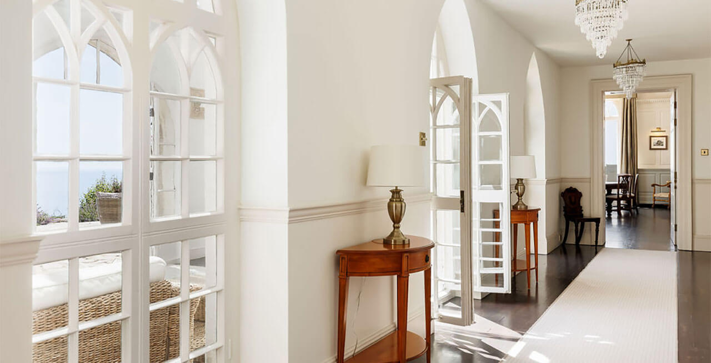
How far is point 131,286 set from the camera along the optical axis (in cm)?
229

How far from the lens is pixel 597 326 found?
14.2 ft

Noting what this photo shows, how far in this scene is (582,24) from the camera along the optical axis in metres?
4.37

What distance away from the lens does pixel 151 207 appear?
7.93 ft

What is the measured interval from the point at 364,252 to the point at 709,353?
8.60 ft

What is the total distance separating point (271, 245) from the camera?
2.77 m

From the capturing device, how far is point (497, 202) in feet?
16.9

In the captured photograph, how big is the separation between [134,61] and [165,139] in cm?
38

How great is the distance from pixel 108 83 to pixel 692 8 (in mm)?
6107

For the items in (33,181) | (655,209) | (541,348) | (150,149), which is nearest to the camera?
(33,181)

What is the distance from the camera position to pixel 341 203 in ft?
10.3

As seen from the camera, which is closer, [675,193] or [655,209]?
[675,193]

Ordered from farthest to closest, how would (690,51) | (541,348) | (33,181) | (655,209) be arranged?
(655,209) → (690,51) → (541,348) → (33,181)

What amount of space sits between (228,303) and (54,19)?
1.55 metres

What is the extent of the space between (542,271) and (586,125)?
11.9 ft

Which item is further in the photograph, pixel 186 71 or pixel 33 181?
pixel 186 71

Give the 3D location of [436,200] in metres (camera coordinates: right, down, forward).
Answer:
(0.69, 0.17, 4.55)

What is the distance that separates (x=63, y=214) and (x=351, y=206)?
1626 millimetres

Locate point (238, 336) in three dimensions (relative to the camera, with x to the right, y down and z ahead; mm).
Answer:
(-629, 833, 2871)

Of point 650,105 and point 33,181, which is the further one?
point 650,105

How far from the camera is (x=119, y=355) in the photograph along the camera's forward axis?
228 centimetres

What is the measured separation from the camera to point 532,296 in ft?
17.7

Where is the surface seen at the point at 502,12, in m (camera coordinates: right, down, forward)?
(1.65, -1.90, 5.99)
